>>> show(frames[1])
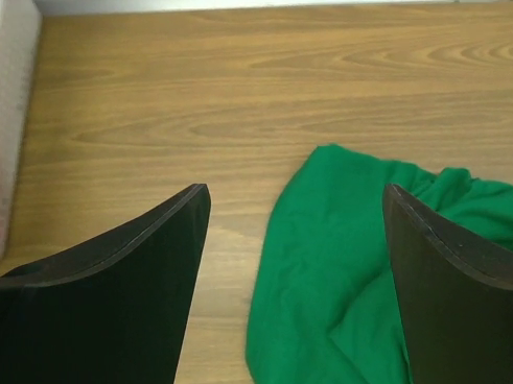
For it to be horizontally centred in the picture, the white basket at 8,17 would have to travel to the right.
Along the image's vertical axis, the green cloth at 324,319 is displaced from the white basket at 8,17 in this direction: down.
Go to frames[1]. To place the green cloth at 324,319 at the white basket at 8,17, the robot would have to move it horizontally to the left in the image.
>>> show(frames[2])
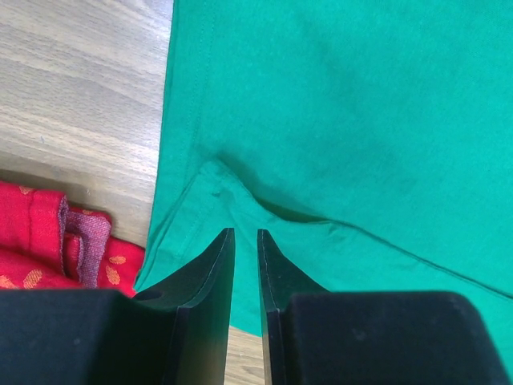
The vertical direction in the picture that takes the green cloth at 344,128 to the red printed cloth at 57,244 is down.
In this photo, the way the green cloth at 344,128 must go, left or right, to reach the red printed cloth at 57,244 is left.
